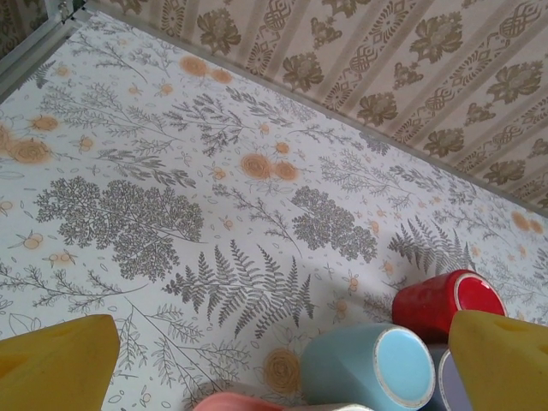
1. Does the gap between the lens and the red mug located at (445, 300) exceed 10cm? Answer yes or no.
yes
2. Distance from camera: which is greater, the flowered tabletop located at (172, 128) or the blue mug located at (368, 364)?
flowered tabletop
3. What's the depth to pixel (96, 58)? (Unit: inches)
16.4
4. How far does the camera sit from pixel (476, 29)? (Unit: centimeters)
43.6
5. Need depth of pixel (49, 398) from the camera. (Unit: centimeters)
6.8
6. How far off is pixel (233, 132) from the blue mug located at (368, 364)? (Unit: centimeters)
31.7
